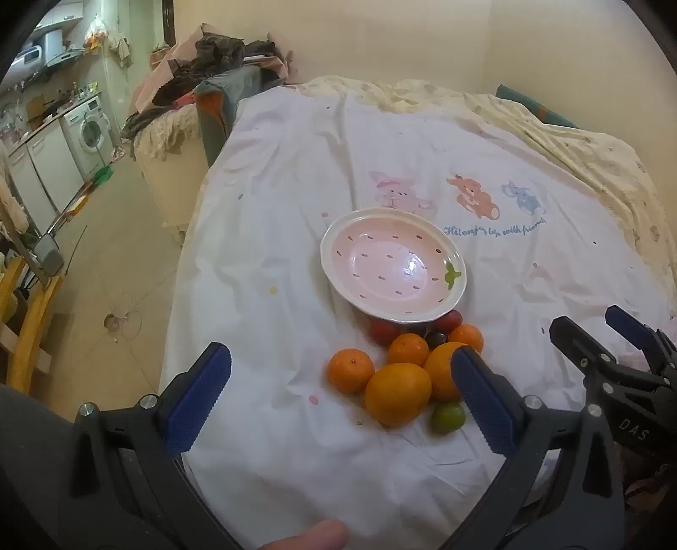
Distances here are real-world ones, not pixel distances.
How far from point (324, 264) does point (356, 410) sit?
17.1 cm

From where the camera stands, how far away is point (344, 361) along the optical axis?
0.764 feet

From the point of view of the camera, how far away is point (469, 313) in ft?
0.998

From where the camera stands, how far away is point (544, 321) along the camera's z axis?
0.283 m

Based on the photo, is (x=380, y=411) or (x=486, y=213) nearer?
(x=380, y=411)

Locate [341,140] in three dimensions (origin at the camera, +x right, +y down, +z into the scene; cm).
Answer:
(0.3, -30.8, 55.8)

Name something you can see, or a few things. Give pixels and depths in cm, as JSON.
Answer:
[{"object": "oranges", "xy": [398, 394], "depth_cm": 19.7}, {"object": "glazed ceramic plate", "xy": [394, 265], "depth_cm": 36.0}]

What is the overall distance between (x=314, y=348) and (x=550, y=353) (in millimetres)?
304

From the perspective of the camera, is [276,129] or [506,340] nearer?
[506,340]

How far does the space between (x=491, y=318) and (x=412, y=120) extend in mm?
725

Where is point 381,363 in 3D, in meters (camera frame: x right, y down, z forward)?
(0.044, 0.096, 0.262)

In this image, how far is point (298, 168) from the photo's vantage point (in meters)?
0.480

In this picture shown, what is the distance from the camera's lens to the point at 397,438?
0.196 metres

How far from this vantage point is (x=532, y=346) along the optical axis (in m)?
0.255

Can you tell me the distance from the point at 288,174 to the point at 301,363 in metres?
0.355

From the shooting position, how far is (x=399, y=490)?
0.158 m

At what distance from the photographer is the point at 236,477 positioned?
156 mm

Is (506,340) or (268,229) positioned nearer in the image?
(506,340)
